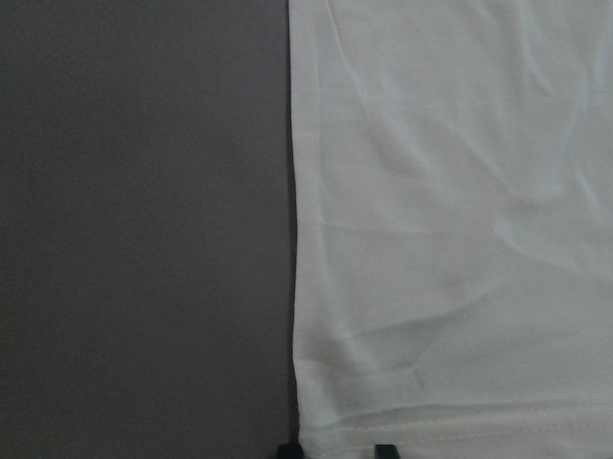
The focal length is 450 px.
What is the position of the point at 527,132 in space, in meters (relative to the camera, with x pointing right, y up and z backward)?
(0.088, 0.040, -0.179)

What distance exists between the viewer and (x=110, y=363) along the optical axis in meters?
0.15

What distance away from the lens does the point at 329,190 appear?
16.5 centimetres

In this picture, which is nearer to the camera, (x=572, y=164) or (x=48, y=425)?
(x=48, y=425)

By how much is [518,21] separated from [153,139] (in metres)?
0.15

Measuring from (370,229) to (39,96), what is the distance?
0.410 ft

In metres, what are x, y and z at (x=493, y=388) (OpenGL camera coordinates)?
(0.071, -0.060, -0.170)

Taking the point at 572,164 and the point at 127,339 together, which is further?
the point at 572,164

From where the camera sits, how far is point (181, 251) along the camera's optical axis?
157 millimetres

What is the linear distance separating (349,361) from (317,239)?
0.150 ft

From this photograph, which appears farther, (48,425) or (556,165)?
(556,165)

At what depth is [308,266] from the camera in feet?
0.53

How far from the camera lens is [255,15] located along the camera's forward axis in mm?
164

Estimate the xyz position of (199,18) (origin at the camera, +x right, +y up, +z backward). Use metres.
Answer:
(-0.039, 0.077, -0.161)

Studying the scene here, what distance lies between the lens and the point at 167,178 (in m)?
0.16

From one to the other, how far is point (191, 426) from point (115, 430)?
0.03 meters

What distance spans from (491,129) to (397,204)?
5.0 centimetres

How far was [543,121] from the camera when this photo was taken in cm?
18.0

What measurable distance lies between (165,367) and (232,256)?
0.04 m

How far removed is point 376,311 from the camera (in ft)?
0.54

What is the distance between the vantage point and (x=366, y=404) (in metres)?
0.16
